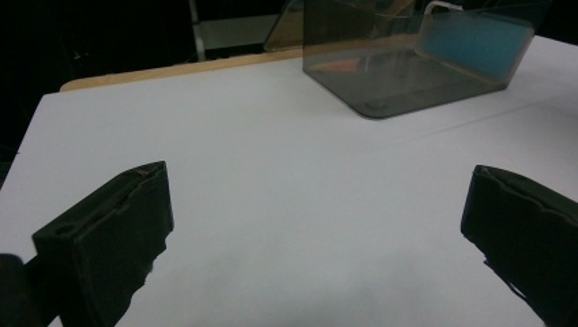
point (397, 233) depth	19.3 centimetres
camera-nearest of point (292, 214) and point (307, 111)	point (292, 214)
farther from lens, point (485, 205) or point (210, 126)	point (210, 126)
point (351, 221) depth (from camera)	20.1 centimetres
